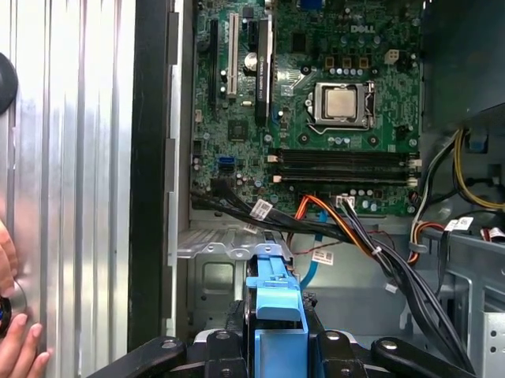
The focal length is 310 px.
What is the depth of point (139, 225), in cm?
17.9
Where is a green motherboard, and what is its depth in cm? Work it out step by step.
Pixel: (308, 84)
Edge pixels: (194, 103), (419, 108)
Apparent span = sqrt((419 - 194)^2 + (108 - 103)^2) = 225 px
True span: about 24.4 cm
Distance from the camera = focal length * true span / apparent span = 310 * 24.4 / 225 = 33.6 cm
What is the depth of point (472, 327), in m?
0.246
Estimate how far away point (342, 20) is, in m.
0.331
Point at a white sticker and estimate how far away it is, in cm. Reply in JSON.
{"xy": [321, 256], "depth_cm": 29.8}
